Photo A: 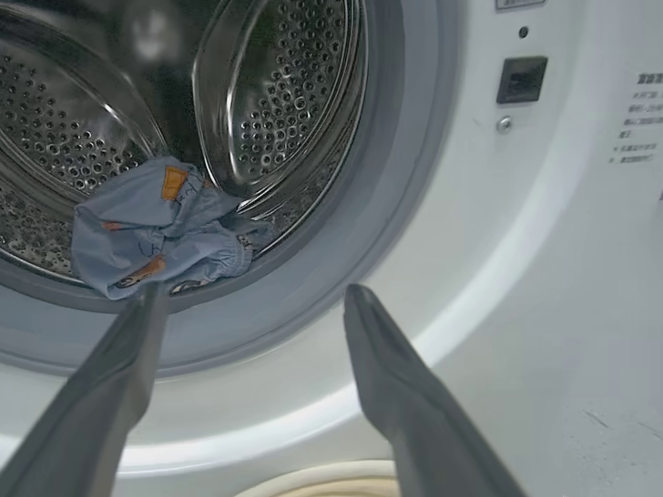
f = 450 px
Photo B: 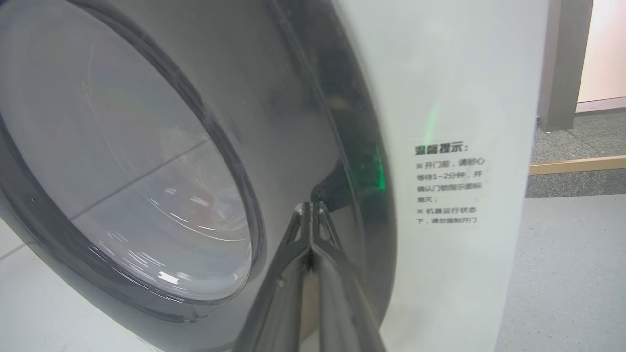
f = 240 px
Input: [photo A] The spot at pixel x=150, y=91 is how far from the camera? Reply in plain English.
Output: Close to 51.4 cm.
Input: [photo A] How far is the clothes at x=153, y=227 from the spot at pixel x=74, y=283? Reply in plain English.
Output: They're about 7.4 cm apart.
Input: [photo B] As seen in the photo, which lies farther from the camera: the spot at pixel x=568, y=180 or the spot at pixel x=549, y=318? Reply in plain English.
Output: The spot at pixel x=568, y=180 is farther.
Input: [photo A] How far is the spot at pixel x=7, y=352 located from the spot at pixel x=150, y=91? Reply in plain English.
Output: The distance is about 36.8 cm.
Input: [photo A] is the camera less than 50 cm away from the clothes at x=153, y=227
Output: yes
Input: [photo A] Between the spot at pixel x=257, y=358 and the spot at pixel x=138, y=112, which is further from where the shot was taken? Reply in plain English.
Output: That's the spot at pixel x=138, y=112.
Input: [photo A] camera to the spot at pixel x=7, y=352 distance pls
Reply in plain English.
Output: 24.8 cm or so.
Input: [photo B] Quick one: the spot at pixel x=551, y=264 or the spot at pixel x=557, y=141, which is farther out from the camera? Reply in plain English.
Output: The spot at pixel x=557, y=141 sits farther back.
